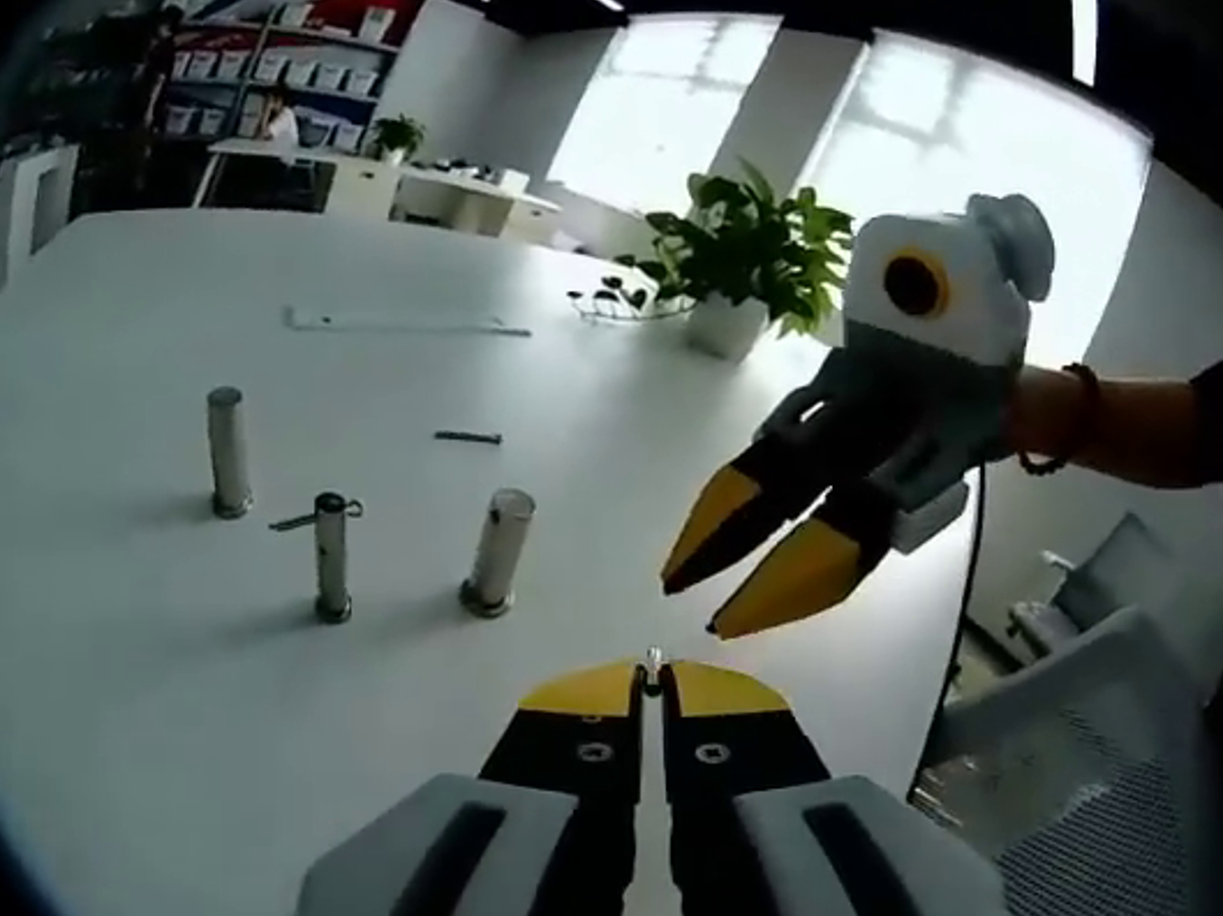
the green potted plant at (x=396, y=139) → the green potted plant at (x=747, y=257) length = 305.6cm
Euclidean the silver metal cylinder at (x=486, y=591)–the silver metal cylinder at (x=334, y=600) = 7.3cm
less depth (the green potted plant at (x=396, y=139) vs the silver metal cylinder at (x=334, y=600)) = The silver metal cylinder
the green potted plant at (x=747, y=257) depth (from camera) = 77.2cm
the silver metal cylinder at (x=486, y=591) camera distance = 21.7cm
